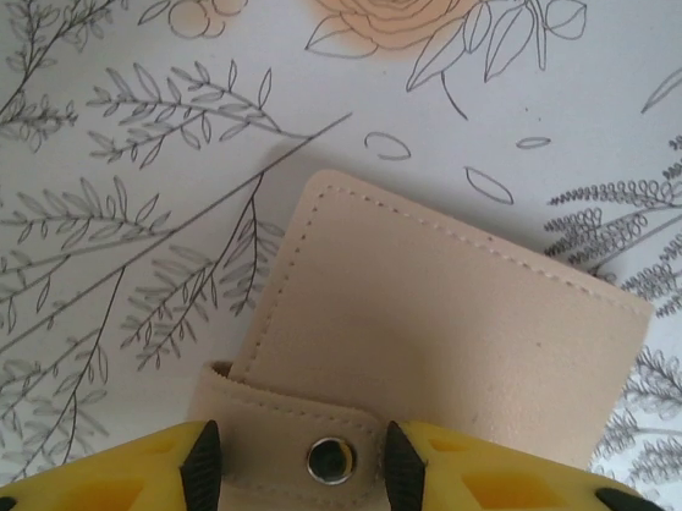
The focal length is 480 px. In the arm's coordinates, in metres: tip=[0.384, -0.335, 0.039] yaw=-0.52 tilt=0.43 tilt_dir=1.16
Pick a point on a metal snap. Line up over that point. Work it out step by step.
Metal snap: pixel (330, 460)
Where the gripper would land: (304, 440)
Error right in the image: about 0.005 m
Error up in the image: about -0.004 m
Image right, in the arm's axes = (cos(yaw), sin(yaw)) = (cos(-0.52), sin(-0.52)) = (0.868, -0.497)
Image up, in the arm's axes = (-sin(yaw), cos(yaw)) = (0.497, 0.868)
Move = error right * image right + error up * image up = 0.005 * (0.868, -0.497) + (-0.004) * (0.497, 0.868) = (0.002, -0.006) m
Target = tip + move = (0.384, -0.335) + (0.002, -0.006) = (0.386, -0.341) m
Distance to move = sqrt(0.002^2 + (-0.006)^2) = 0.006 m
Lined up before the move (within 0.02 m)? 0.006 < 0.02, so yes
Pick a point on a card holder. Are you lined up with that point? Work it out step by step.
Card holder: pixel (438, 328)
Where the gripper would land: (304, 440)
Error right in the image: about 0.027 m
Error up in the image: about 0.022 m
Image right, in the arm's axes = (cos(yaw), sin(yaw)) = (cos(-0.52), sin(-0.52)) = (0.868, -0.497)
Image up, in the arm's axes = (-sin(yaw), cos(yaw)) = (0.497, 0.868)
Move = error right * image right + error up * image up = 0.027 * (0.868, -0.497) + 0.022 * (0.497, 0.868) = (0.034, 0.006) m
Target = tip + move = (0.384, -0.335) + (0.034, 0.006) = (0.418, -0.329) m
Distance to move = sqrt(0.034^2 + 0.006^2) = 0.035 m
Lined up (within 0.02 m)? 0.035 >= 0.02, so no
